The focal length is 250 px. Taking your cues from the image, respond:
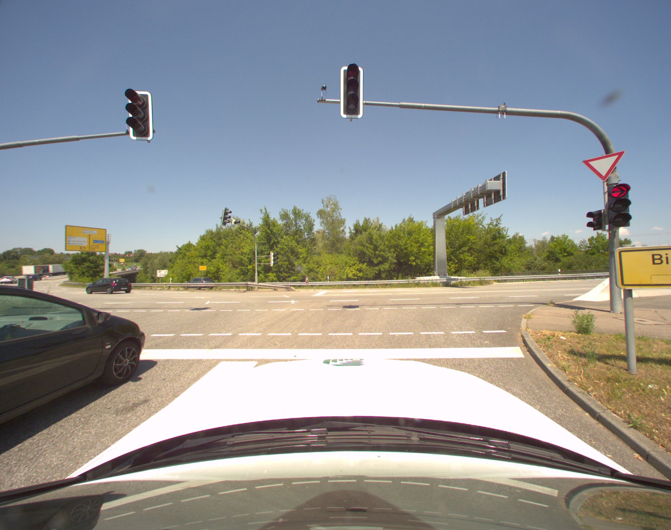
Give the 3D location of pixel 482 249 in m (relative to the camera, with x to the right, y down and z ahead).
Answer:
(18.60, -1.81, 32.75)

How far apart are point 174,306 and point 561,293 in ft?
63.2

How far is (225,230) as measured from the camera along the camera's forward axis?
43.4 meters

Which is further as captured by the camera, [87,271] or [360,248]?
[87,271]

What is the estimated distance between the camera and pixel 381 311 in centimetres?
841

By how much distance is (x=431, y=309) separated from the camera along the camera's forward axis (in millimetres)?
8636

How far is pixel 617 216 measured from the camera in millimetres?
6752

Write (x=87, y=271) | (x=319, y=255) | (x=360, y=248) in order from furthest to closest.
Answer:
(x=87, y=271) > (x=319, y=255) > (x=360, y=248)

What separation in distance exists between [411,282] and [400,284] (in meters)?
1.12

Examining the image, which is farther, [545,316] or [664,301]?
[664,301]

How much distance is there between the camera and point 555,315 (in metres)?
6.84

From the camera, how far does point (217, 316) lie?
828 cm

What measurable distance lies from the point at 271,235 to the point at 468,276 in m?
24.5

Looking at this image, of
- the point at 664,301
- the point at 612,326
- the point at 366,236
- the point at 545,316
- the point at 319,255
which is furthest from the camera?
the point at 319,255

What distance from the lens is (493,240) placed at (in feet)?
106

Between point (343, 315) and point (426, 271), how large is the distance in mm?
28720

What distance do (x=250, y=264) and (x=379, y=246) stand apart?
16964mm

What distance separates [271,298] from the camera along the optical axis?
48.0 feet

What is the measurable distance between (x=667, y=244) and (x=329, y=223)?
37782 mm

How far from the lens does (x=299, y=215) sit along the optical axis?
36.2 metres

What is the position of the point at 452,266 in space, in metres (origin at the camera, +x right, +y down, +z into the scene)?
(14.13, 0.34, 31.74)

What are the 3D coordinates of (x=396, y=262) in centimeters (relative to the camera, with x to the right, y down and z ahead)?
(654, -18, 2919)

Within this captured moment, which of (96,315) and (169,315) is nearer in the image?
(96,315)
